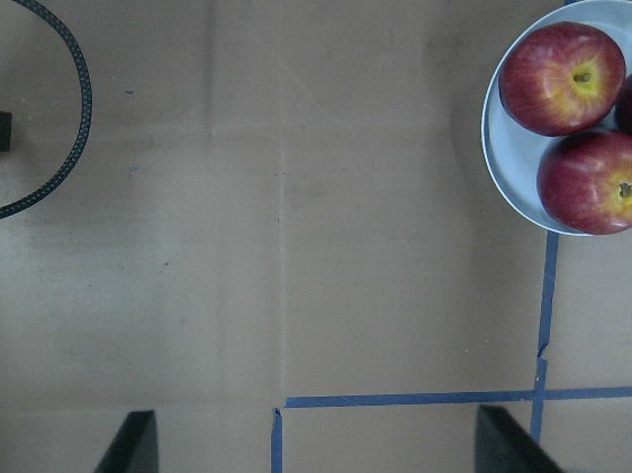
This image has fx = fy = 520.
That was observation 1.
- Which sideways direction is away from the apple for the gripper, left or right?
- Left
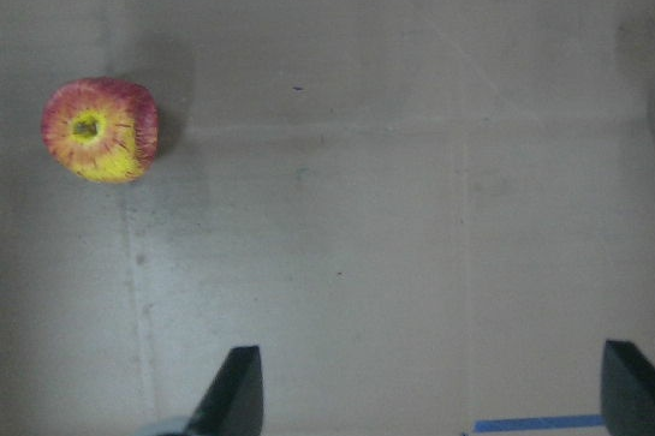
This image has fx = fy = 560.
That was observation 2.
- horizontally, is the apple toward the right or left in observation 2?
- Left
